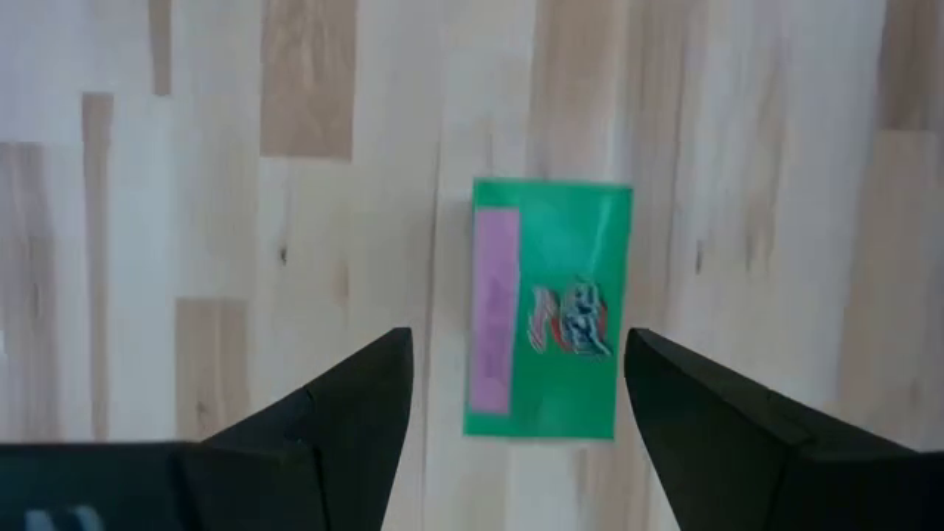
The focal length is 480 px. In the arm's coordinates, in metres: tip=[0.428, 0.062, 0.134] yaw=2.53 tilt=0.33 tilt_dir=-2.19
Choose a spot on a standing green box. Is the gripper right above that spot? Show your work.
Standing green box: pixel (549, 307)
Where the gripper would land: (516, 339)
Offset right in the image ≈ 0.009 m
Offset up in the image ≈ 0.009 m
Image right, in the arm's axes = (cos(yaw), sin(yaw)) = (cos(2.53), sin(2.53)) = (-0.819, 0.574)
Image up, in the arm's axes = (-sin(yaw), cos(yaw)) = (-0.574, -0.819)
Move = offset right × image right + offset up × image up = 0.009 × (-0.819, 0.574) + 0.009 × (-0.574, -0.819) = (-0.013, -0.002) m
Goal = tip + move = (0.428, 0.062) + (-0.013, -0.002) = (0.415, 0.060) m
Length of the move = √((-0.013)² + (-0.002)²) = 0.013 m
Lined up (within 0.02 m)? 0.013 < 0.02, so yes
